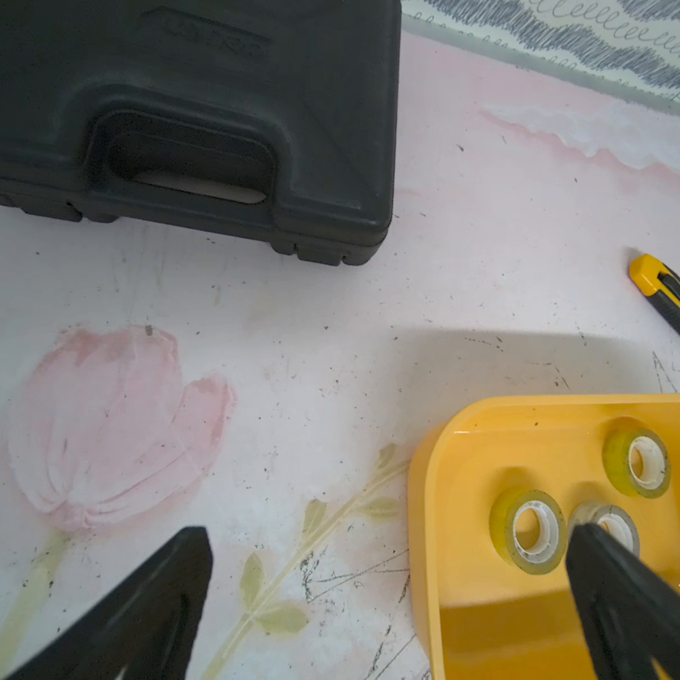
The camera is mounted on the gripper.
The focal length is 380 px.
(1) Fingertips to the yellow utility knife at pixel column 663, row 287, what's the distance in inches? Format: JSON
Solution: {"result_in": 14.0}
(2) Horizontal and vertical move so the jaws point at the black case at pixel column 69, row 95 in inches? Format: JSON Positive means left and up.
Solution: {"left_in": 6.3, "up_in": 4.0}
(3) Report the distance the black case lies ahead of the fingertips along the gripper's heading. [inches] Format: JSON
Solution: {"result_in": 6.1}
